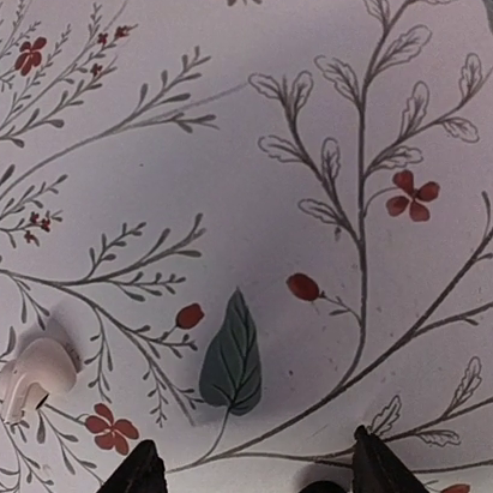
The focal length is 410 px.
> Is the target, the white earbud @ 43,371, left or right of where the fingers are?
left
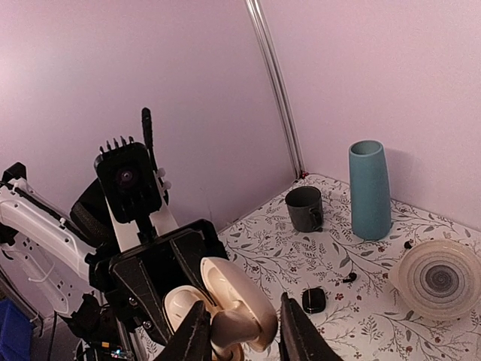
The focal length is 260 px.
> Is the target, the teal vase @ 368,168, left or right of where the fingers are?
right
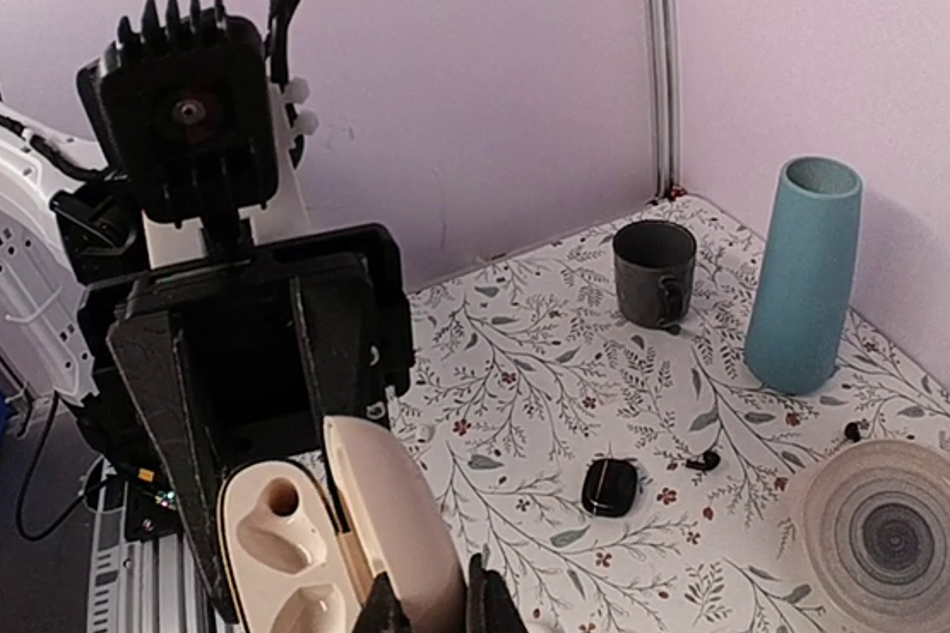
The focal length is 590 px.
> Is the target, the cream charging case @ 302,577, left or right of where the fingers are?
left
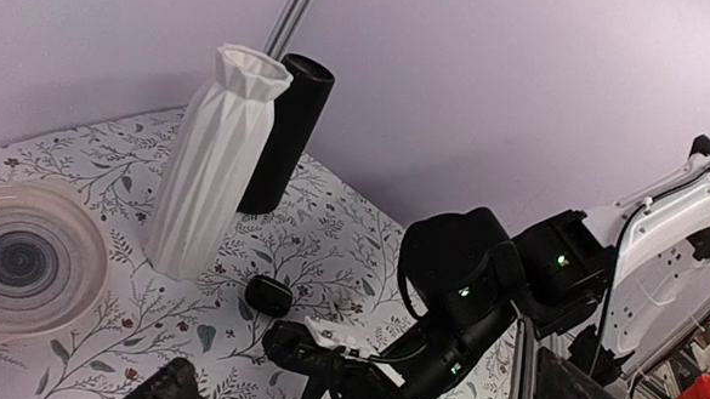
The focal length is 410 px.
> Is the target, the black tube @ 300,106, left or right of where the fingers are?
left
